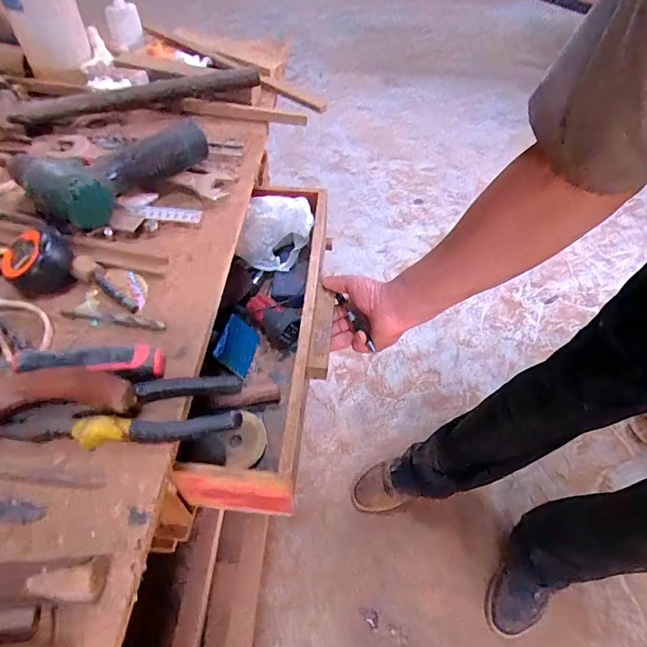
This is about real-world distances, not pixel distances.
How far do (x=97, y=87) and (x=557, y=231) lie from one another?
0.609 metres

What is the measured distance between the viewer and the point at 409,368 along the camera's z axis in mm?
1190

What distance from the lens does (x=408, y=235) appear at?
1.522m

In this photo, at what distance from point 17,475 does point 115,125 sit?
19.54 inches

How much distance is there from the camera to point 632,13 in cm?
26.2

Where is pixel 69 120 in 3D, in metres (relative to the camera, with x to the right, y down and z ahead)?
(-0.359, -0.286, 0.596)

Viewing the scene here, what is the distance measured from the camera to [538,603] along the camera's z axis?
2.754 feet

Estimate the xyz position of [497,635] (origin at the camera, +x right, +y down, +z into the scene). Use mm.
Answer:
(341, 613, 834)

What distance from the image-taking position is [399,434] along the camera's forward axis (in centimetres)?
107.6

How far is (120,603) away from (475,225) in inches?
17.24

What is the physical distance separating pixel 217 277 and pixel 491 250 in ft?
0.939

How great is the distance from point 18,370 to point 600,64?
0.481 meters

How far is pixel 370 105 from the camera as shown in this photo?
78.24 inches

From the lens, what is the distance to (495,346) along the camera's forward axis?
4.089 feet

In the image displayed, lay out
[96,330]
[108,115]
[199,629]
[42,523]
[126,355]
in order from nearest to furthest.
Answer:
[42,523] < [126,355] < [96,330] < [108,115] < [199,629]

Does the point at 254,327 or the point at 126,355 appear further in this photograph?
the point at 254,327

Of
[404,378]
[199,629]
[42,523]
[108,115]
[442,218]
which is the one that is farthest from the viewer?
[442,218]

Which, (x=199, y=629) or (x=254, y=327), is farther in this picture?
(x=199, y=629)

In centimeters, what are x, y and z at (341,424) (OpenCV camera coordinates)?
(4.6, 25.6, 107.9)

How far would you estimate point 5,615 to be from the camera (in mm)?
255

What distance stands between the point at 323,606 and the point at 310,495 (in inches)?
8.57

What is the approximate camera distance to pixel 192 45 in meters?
0.741

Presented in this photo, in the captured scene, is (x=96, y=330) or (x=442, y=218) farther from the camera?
(x=442, y=218)
